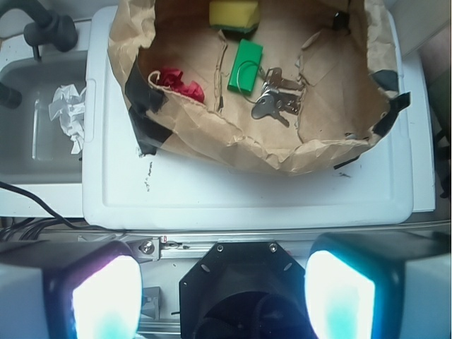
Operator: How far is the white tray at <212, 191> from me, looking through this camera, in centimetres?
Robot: 28.4 centimetres
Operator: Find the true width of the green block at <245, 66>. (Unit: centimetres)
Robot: 3.0 centimetres
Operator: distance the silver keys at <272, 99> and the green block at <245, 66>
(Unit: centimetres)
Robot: 5.1 centimetres
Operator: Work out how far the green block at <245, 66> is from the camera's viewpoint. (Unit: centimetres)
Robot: 27.6 centimetres
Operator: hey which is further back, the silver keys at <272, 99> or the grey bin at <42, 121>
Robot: The grey bin
